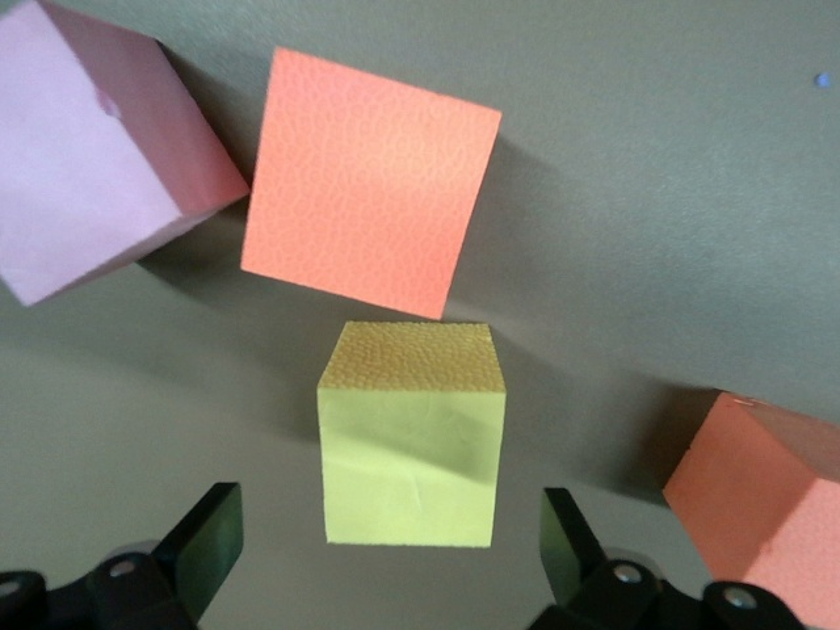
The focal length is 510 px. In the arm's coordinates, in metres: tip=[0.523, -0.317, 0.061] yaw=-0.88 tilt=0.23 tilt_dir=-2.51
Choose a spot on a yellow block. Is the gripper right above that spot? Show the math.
Yellow block: pixel (412, 453)
Spot straight below the gripper: (393, 495)
Offset right in the image: about 0.007 m
Offset up in the image: about 0.016 m
Image right, in the arm's axes = (cos(yaw), sin(yaw)) = (cos(-0.88), sin(-0.88)) = (0.637, -0.771)
Image up, in the arm's axes = (-sin(yaw), cos(yaw)) = (0.771, 0.637)
Move = offset right * image right + offset up * image up = 0.007 * (0.637, -0.771) + 0.016 * (0.771, 0.637) = (0.017, 0.005) m
New position = tip + move = (0.523, -0.317) + (0.017, 0.005) = (0.540, -0.312) m
Distance to move = sqrt(0.017^2 + 0.005^2) = 0.018 m
Lined up (within 0.02 m)? 0.018 < 0.02, so yes
